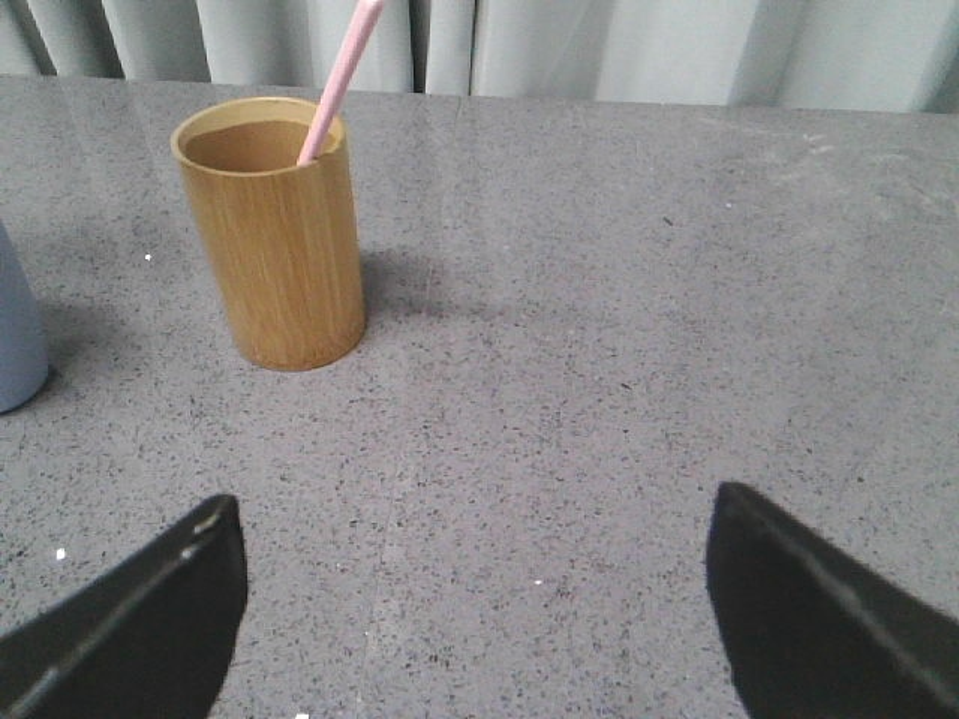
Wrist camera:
[request] For alignment with the blue cup at pixel (x=24, y=363), what lateral step should the arm take?
A. 24.0 cm to the left B. 24.0 cm to the right
[reply] A. 24.0 cm to the left
[request] Can you confirm the pink chopstick lies to the right of the end effector?
A. Yes B. No
[reply] B. No
[request] Operator question: how far should I jog the arm left/right and up/down to center on the wooden cup at pixel (x=274, y=217)?
A. 9.8 cm to the left and 0.4 cm up B. 9.8 cm to the right and 0.4 cm up
[reply] A. 9.8 cm to the left and 0.4 cm up
[request] Vertical misalignment, gripper frame, to the pink chopstick: how much and which way?
A. 6.7 cm down B. 6.7 cm up
[reply] B. 6.7 cm up
